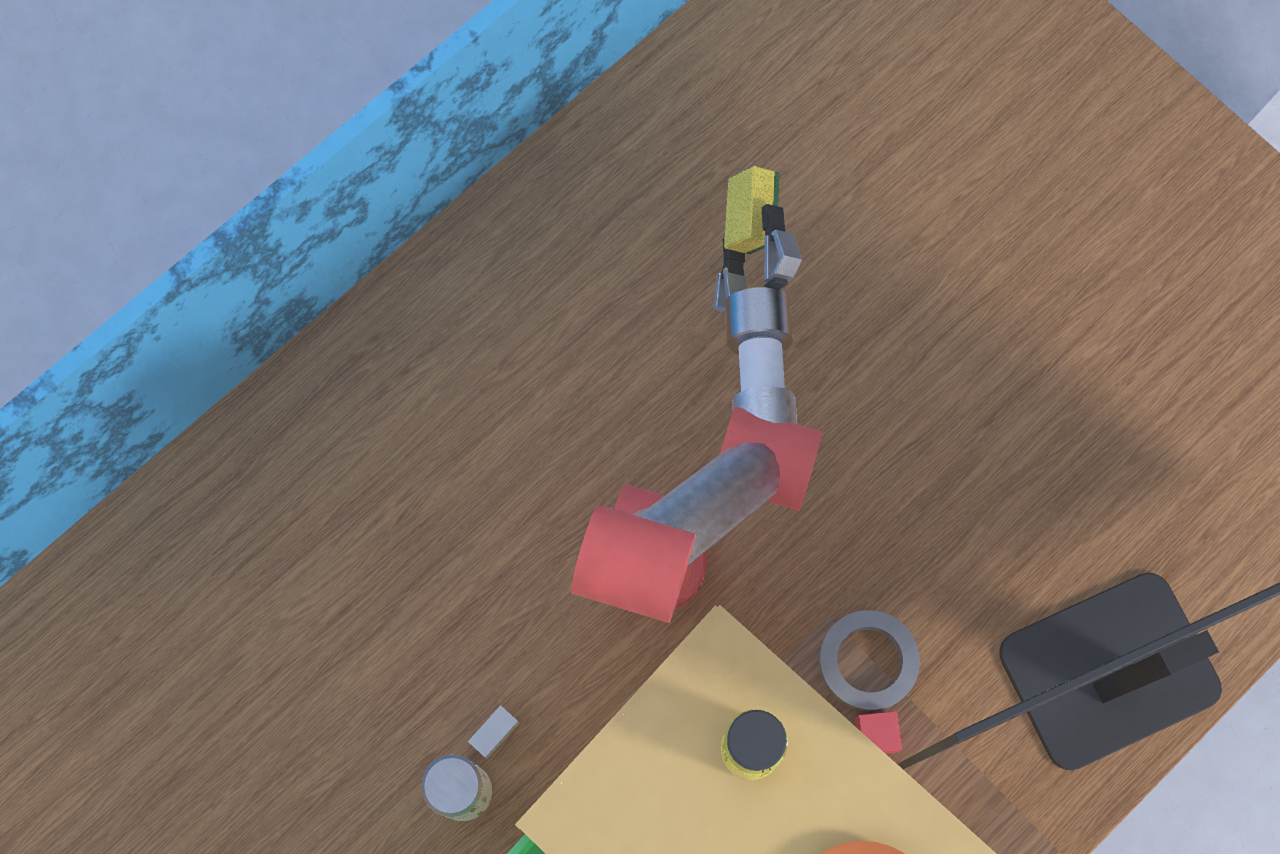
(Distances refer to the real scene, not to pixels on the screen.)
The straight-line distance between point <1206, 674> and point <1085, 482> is 0.26 metres.
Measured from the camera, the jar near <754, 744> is 1.60 metres away.
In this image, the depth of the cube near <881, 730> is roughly 1.91 metres.
